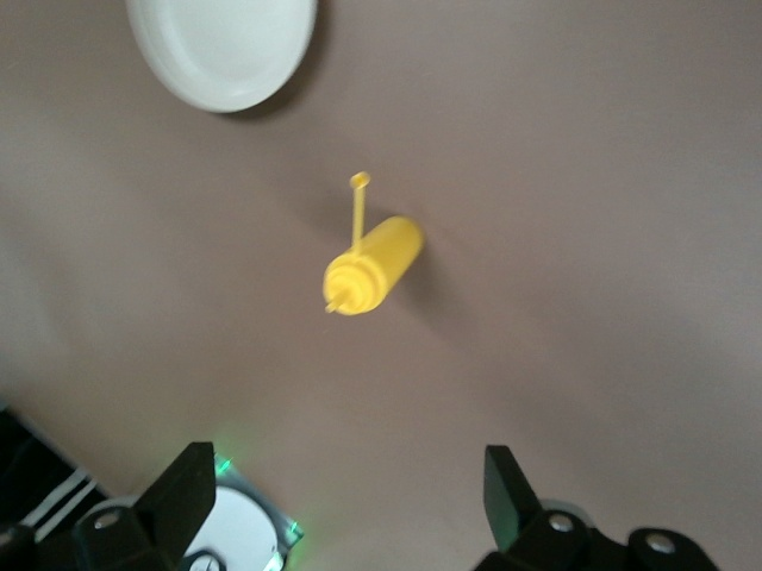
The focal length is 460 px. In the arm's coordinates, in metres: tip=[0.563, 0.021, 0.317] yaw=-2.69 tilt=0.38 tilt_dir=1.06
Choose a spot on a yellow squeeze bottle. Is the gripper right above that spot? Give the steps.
Yellow squeeze bottle: pixel (363, 274)
Spot straight below the gripper: (470, 247)
Error right in the picture ≈ -0.059 m
Error up in the picture ≈ 0.011 m (measured parallel to the ground, though from here the point appears below the landing spot)
Picture right, in the arm's axes = (cos(yaw), sin(yaw)) = (cos(-2.69), sin(-2.69)) = (-0.900, -0.436)
Picture up, in the arm's axes = (-sin(yaw), cos(yaw)) = (0.436, -0.900)
Move = error right × picture right + error up × picture up = -0.059 × (-0.900, -0.436) + 0.011 × (0.436, -0.900) = (0.058, 0.016) m
New position = tip + move = (0.563, 0.021) + (0.058, 0.016) = (0.621, 0.037) m
Length of the move = √(0.058² + 0.016²) = 0.060 m
Lined up (within 0.02 m)? 0.060 ≥ 0.02, so no
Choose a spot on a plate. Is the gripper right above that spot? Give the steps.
Plate: pixel (223, 54)
Spot straight below the gripper: (470, 247)
Error right in the picture ≈ -0.254 m
Error up in the picture ≈ 0.186 m
Picture right, in the arm's axes = (cos(yaw), sin(yaw)) = (cos(-2.69), sin(-2.69)) = (-0.900, -0.436)
Picture up, in the arm's axes = (-sin(yaw), cos(yaw)) = (0.436, -0.900)
Move = error right × picture right + error up × picture up = -0.254 × (-0.900, -0.436) + 0.186 × (0.436, -0.900) = (0.310, -0.057) m
New position = tip + move = (0.563, 0.021) + (0.310, -0.057) = (0.873, -0.036) m
Length of the move = √(0.310² + (-0.057)²) = 0.315 m
Lined up (within 0.02 m)? 0.315 ≥ 0.02, so no
